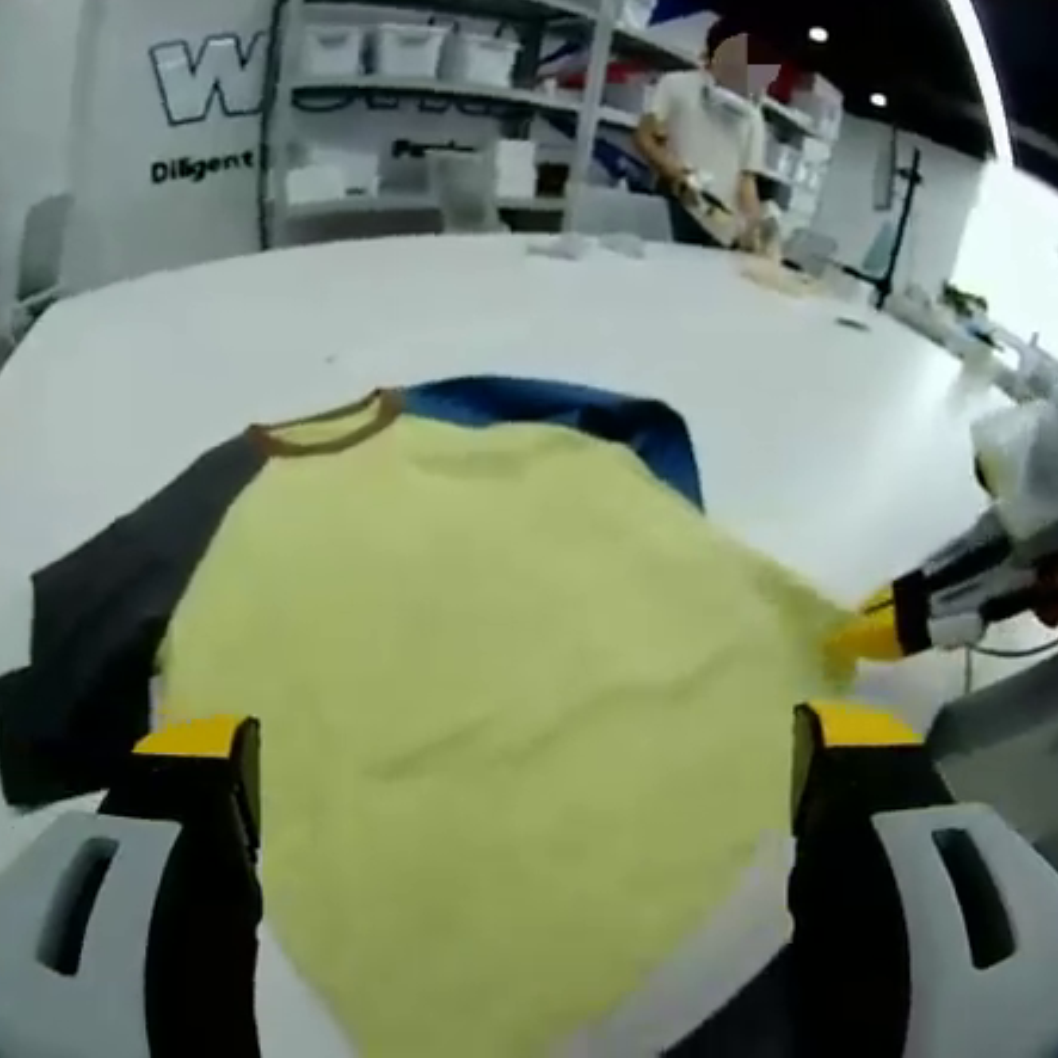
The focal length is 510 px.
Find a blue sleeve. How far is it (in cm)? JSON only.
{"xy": [636, 423], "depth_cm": 41.3}
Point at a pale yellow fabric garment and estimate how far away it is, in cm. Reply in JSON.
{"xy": [524, 681], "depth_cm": 24.2}
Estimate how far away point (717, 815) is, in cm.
18.9
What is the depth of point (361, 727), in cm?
20.8
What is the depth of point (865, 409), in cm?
62.4
